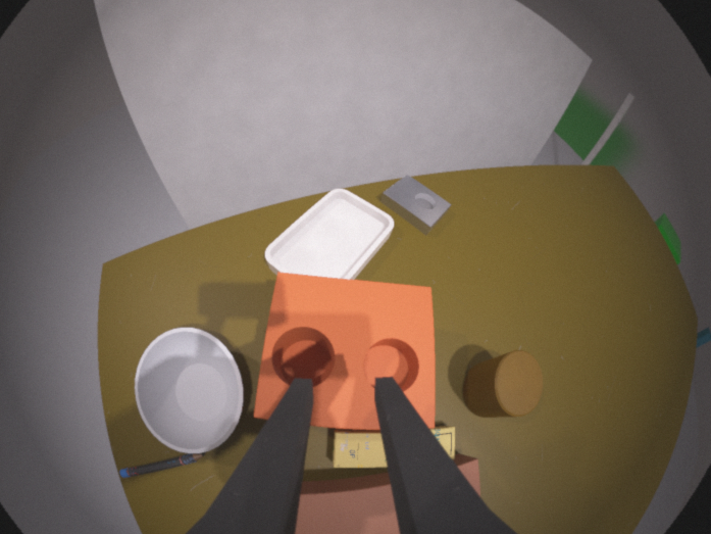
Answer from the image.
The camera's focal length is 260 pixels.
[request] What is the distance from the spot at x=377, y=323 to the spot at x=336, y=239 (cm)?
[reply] 12 centimetres.
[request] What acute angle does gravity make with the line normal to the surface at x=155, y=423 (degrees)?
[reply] 69 degrees.
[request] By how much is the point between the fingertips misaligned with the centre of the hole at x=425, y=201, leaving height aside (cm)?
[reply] 21 centimetres.
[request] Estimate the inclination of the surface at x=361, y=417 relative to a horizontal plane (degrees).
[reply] 0 degrees.
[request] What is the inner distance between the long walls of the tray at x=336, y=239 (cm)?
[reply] 7 centimetres.
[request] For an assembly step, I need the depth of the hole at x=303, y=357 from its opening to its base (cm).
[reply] 3 centimetres.
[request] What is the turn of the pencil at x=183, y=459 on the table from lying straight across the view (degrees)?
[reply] 29 degrees.
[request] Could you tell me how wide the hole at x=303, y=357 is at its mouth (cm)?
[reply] 3 centimetres.
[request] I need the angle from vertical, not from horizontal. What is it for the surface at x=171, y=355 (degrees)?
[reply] 36 degrees.
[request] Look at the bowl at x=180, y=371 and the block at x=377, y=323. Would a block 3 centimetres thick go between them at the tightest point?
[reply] No.
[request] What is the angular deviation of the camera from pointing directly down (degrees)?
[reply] 30 degrees.
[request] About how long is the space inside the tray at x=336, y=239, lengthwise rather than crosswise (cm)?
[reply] 10 centimetres.
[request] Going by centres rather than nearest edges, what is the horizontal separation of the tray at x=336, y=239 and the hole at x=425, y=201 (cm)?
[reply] 11 centimetres.
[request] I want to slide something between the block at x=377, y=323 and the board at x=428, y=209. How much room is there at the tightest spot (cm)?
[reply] 10 centimetres.
